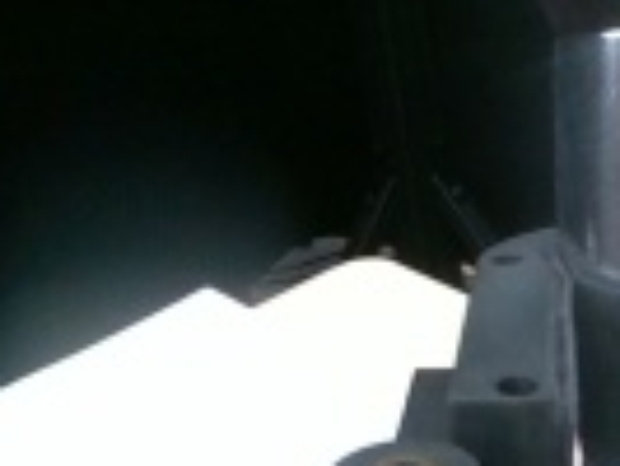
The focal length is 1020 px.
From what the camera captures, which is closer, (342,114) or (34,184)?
(34,184)

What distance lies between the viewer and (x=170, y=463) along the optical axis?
44.4 centimetres

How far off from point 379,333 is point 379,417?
10.2cm

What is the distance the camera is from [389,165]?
5.231 ft

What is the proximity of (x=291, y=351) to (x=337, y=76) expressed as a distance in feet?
3.77

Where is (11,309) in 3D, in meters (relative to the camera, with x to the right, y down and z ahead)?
(-0.355, 0.097, 1.389)

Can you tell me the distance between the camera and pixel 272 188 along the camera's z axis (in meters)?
1.57

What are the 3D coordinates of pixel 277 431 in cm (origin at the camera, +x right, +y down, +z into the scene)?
(-1.2, 8.5, 44.8)

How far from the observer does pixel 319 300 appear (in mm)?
584

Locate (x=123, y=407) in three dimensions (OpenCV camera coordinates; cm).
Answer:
(-8.0, 7.9, 49.1)

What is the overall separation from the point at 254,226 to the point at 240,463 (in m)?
1.14

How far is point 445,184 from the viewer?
1.58 m

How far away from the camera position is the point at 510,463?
0.07 meters

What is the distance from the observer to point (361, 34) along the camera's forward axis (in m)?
1.55

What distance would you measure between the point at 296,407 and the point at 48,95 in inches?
38.18

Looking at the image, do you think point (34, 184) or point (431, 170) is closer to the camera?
point (34, 184)

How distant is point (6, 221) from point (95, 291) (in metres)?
0.15

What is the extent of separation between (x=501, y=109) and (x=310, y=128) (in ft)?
1.01

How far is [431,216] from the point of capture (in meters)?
1.60

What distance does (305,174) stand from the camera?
1605 mm

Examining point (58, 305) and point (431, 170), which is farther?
point (431, 170)
